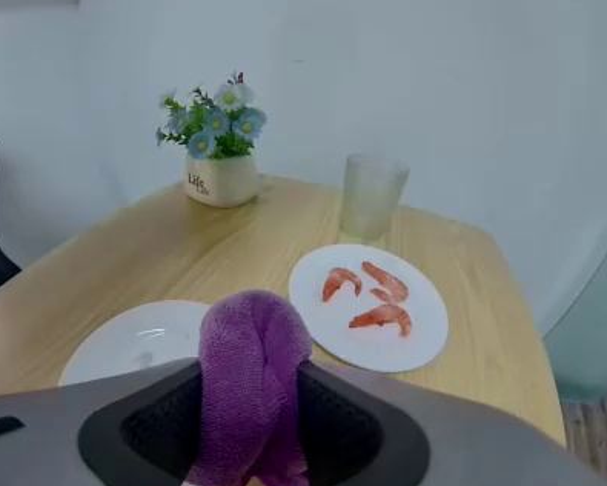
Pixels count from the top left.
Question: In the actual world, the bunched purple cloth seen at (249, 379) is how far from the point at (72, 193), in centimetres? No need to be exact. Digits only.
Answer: 164

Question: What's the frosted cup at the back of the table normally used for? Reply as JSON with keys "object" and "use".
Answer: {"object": "frosted cup", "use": "holding drinks"}

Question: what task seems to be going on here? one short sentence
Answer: The gripper is holding a purple cloth over the table, probably to wipe something.

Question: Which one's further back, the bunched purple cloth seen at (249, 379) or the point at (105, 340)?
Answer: point at (105, 340)

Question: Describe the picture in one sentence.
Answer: A gripper holds a purple cloth over a wooden table with two white plates, one with shrimp on it, a frosted cup and a pot of blue and white flowers.

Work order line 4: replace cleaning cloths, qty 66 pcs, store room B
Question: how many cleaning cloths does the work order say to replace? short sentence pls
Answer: The work order says to replace 66 pcs.

